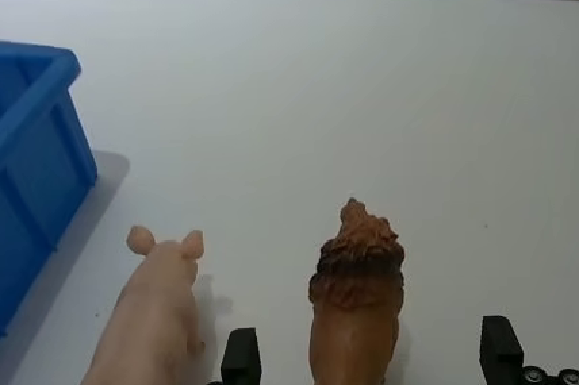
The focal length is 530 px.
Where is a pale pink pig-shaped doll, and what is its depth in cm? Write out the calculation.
Location: (148, 342)
Opposite edges: (98, 341), (186, 363)
Size in the image = sqrt((186 - 98)^2 + (363 - 341)^2) = 91 px
True size: about 3.0 cm
Depth = focal length * true size / size in the image = 530 * 3.0 / 91 = 17.5 cm
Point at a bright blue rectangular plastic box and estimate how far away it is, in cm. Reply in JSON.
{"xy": [10, 166], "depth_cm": 21.8}
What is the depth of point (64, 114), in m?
0.25
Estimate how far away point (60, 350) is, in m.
0.22
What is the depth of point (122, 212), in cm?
28.2
